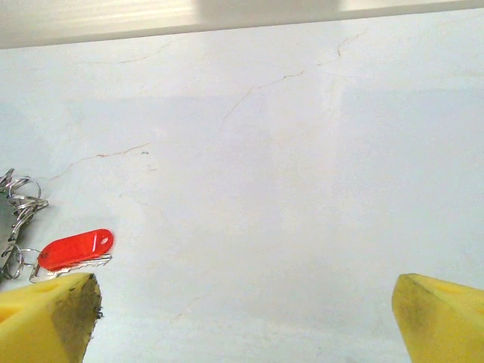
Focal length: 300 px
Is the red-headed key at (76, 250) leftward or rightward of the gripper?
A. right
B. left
B
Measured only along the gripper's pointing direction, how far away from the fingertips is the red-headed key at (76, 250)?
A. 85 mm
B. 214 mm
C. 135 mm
A
